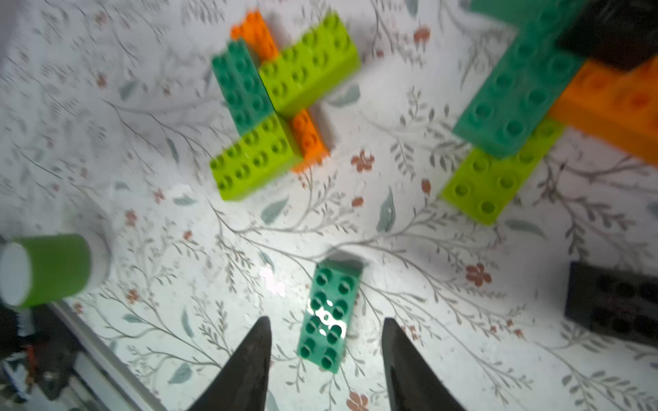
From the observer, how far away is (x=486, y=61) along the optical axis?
155 mm

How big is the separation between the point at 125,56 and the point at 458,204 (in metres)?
0.373

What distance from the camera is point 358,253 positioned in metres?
0.176

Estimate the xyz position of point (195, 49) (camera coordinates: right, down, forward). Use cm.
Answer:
(-13.4, -14.4, 23.3)

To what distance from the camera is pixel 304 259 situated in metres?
0.189

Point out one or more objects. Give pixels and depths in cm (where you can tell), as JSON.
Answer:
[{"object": "green tape roll", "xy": [50, 269]}, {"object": "loose dark green brick", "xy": [329, 313], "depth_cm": 16.1}]

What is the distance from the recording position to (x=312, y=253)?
0.615 ft

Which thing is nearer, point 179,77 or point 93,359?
point 179,77

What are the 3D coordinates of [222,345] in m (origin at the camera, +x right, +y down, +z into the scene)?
(-0.095, 0.123, 0.209)

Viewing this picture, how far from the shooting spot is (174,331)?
0.744 ft

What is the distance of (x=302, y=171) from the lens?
0.631 ft

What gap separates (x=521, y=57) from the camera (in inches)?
4.43

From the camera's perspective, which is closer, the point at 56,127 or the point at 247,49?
the point at 247,49

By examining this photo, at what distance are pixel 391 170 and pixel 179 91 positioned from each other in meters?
0.228

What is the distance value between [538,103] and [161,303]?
0.329 m

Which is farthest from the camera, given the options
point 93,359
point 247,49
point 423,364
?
point 93,359

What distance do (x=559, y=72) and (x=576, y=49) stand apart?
10 mm

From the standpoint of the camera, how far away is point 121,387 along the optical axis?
244 mm
